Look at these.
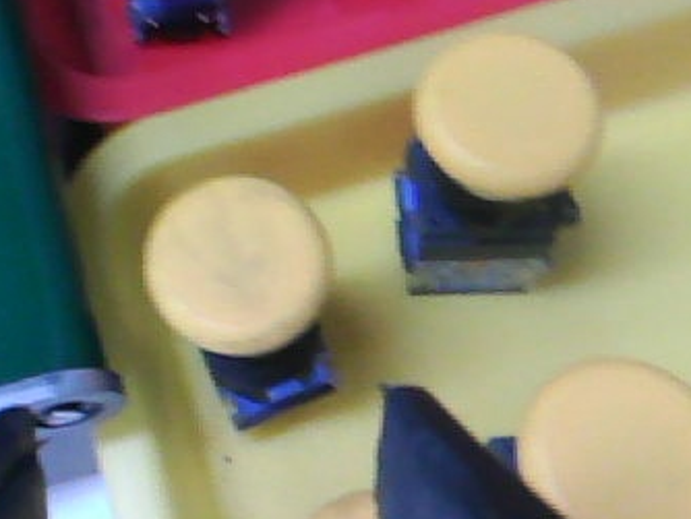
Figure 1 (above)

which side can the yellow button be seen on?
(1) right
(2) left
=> (1)
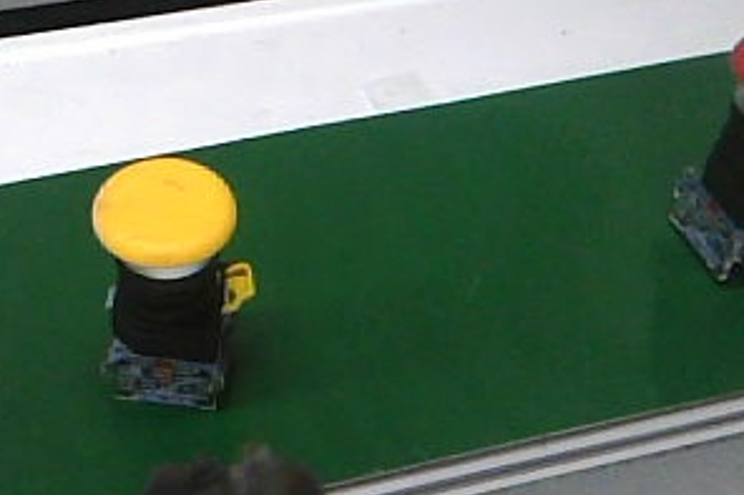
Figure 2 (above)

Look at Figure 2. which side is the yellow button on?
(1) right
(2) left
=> (2)
